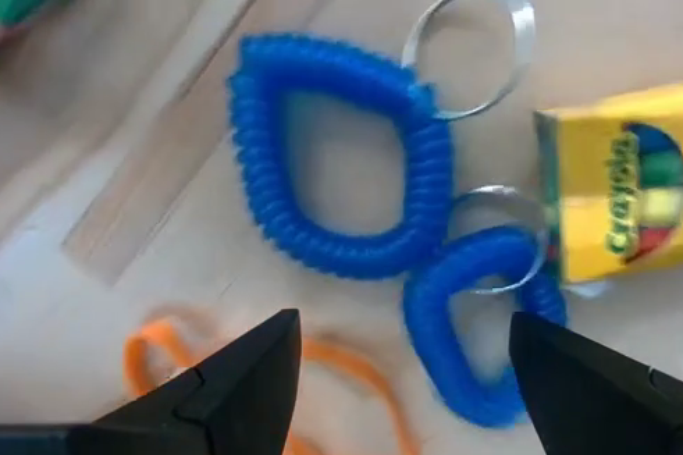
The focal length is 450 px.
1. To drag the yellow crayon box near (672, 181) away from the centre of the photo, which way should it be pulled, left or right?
Right
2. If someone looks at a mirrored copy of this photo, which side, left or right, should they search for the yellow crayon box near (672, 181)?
Left
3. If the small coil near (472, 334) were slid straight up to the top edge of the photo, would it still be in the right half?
Yes
